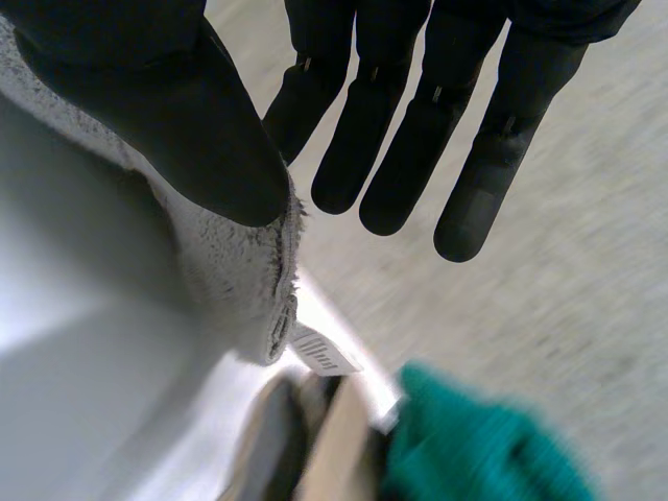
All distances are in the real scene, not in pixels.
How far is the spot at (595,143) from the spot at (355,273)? 34.5 cm
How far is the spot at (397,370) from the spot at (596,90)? 44.4 cm
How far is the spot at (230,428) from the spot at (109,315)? 11.4 cm
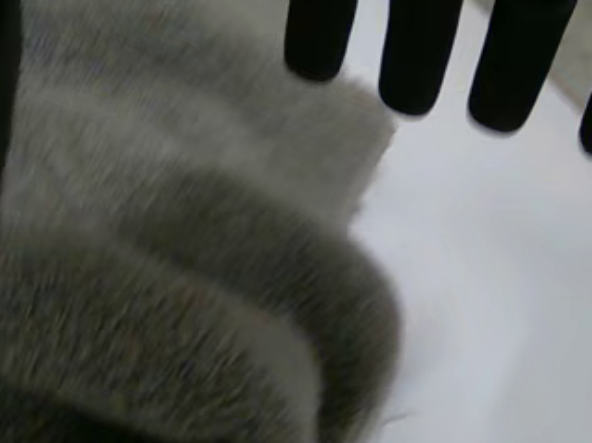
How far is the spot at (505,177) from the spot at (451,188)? 6.6 cm
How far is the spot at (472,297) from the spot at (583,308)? 9.2 cm
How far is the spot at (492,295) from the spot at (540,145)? 20.5 cm
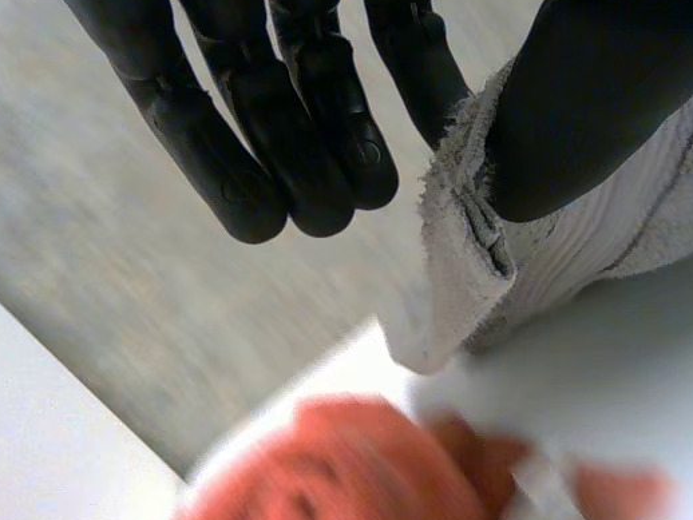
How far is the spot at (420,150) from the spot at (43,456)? 45.2 cm
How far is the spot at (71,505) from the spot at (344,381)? 24.4 cm
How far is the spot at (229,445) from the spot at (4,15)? 47.6 cm
